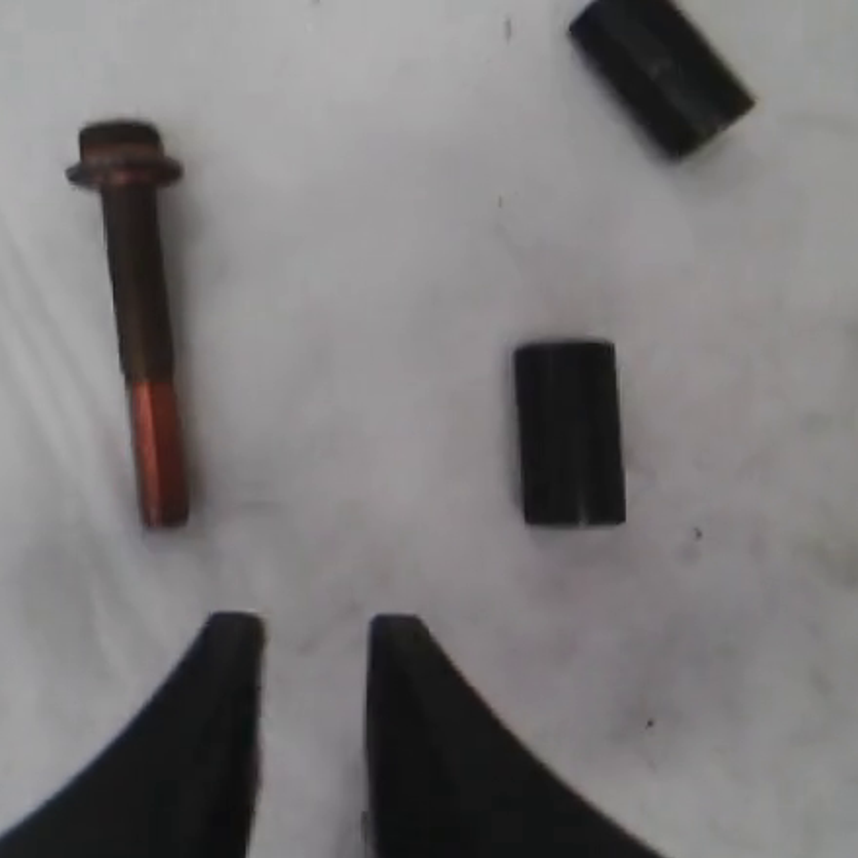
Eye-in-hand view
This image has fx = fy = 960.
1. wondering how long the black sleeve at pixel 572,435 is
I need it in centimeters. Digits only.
3.2
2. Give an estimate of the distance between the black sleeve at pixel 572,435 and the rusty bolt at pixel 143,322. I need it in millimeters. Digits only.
78
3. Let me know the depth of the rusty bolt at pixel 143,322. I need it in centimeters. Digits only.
16.9
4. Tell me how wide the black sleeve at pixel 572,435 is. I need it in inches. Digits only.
0.7
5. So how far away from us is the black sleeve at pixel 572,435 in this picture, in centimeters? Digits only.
16.9
